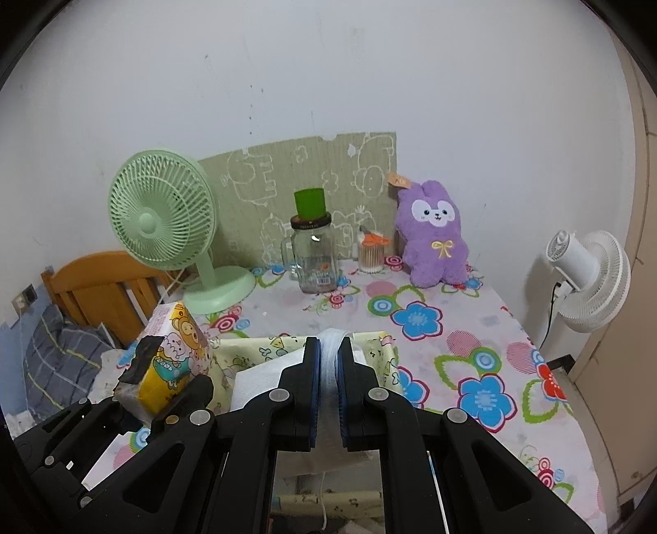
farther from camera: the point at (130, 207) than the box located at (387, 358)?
Yep
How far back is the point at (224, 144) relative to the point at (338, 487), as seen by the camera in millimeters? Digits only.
286
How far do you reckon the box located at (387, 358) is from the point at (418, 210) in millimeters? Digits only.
339
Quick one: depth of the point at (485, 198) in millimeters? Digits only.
496
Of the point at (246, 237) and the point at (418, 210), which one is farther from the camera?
point at (246, 237)
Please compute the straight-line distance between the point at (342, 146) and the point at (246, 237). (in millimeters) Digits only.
301
